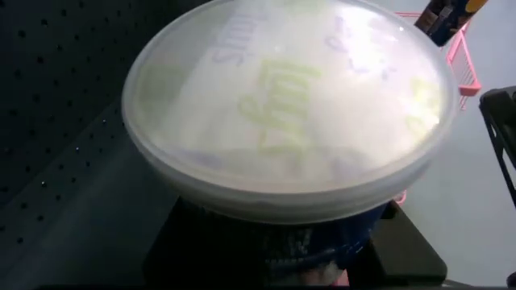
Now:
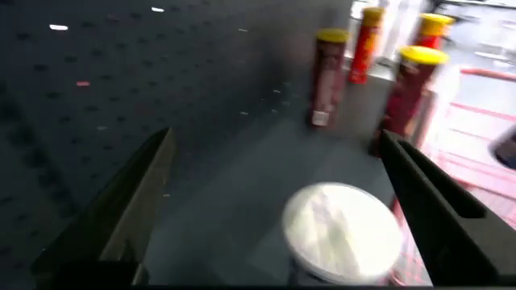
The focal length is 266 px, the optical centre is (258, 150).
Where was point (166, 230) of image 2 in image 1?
[72, 228]
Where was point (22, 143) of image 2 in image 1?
out of view
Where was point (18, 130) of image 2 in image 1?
out of view
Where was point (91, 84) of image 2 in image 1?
out of view
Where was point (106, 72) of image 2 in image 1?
out of view
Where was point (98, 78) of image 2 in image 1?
out of view
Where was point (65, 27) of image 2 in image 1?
out of view
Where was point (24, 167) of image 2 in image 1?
out of view
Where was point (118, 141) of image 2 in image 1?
out of view
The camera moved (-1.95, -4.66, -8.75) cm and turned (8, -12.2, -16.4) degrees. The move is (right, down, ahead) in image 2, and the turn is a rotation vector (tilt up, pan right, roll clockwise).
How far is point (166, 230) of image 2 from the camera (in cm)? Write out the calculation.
In image 1: (72, 228)
Lens distortion: small
With the camera's turn undone = (72, 228) rotated by (-8, 12.2, 16.4) degrees = (124, 213)
Parallax in x = 124 - 166 = -42 px
Pixels from centre = 124 - 258 = -134 px
Depth = (focal length * move right - pixels from centre * move ahead) / parallax = (266 * (-1.95) - (-134) * (-8.75)) / (-42) = (-518.7 - 1172.5) / (-42) = -1691.2 / (-42) = 40.3 cm
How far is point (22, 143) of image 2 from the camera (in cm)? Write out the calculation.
In image 1: out of view, so can't triangulate
Estimated depth ≈ 23.6 cm
